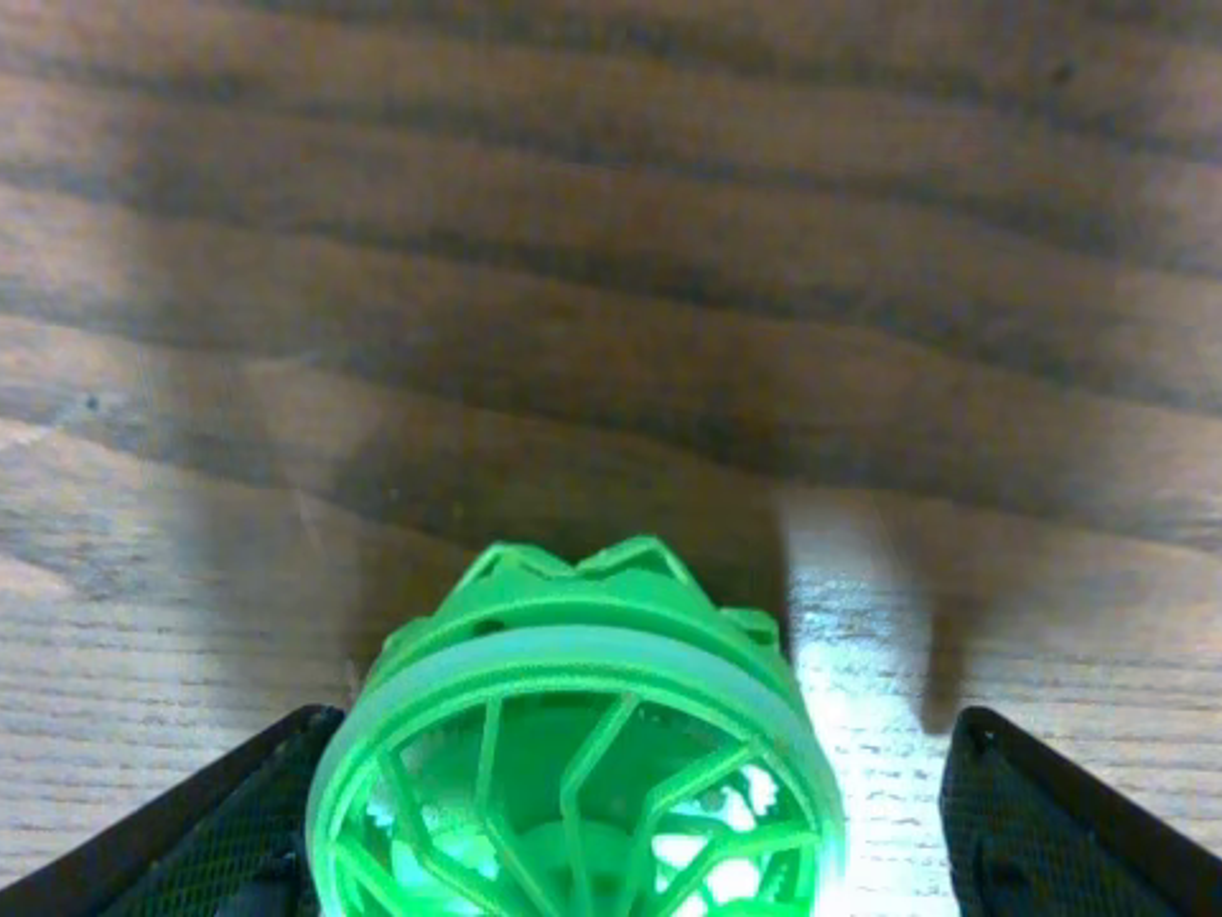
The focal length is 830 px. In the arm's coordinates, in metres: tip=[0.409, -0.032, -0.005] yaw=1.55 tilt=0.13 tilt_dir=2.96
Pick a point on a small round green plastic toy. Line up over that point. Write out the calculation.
Small round green plastic toy: pixel (579, 773)
Spot straight below the gripper: (625, 752)
Offset right in the picture ≈ -0.005 m
Offset up in the picture ≈ 0.014 m, after correcting for the viewing angle (in raw pixels, the point is below the landing spot)
Picture right, in the arm's axes = (cos(yaw), sin(yaw)) = (cos(1.55), sin(1.55)) = (0.021, 1.000)
Picture up, in the arm's axes = (-sin(yaw), cos(yaw)) = (-1.000, 0.021)
Move = offset right × picture right + offset up × picture up = -0.005 × (0.021, 1.000) + 0.014 × (-1.000, 0.021) = (-0.014, -0.005) m
Target = tip + move = (0.409, -0.032) + (-0.014, -0.005) = (0.395, -0.037) m
Distance to move = √((-0.014)² + (-0.005)²) = 0.015 m
Already lined up (within 0.02 m)? 0.015 < 0.02, so yes
